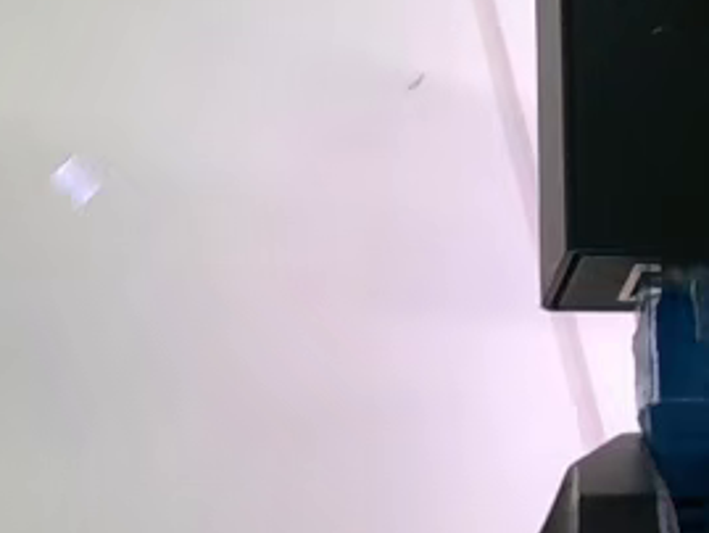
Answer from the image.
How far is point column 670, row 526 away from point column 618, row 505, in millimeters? 4 mm
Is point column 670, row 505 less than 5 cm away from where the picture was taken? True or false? false
